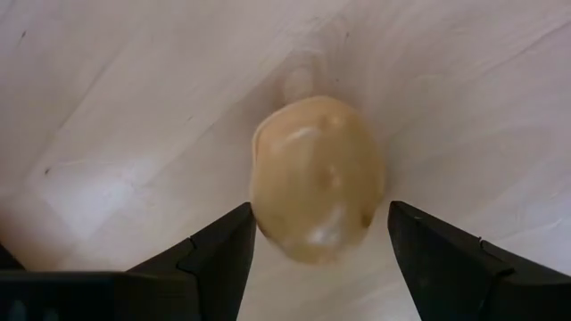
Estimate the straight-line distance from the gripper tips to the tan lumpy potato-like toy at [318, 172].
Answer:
roughly 2.5 centimeters
